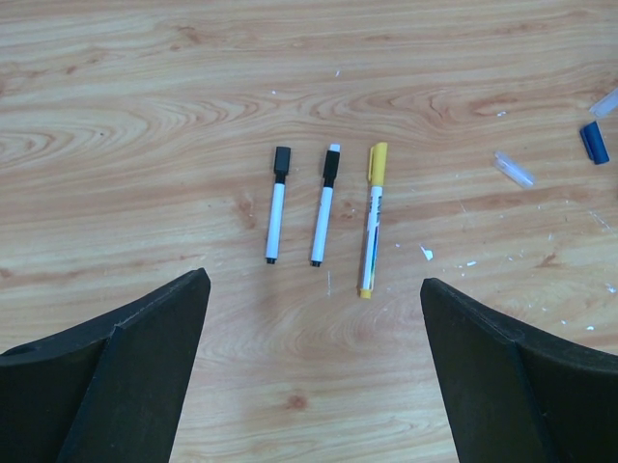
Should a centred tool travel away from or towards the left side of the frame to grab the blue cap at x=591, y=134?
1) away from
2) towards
1) away from
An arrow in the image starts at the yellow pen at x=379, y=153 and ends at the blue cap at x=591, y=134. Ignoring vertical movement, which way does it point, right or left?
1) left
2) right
2) right
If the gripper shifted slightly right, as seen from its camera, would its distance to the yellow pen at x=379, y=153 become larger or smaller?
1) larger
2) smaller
2) smaller
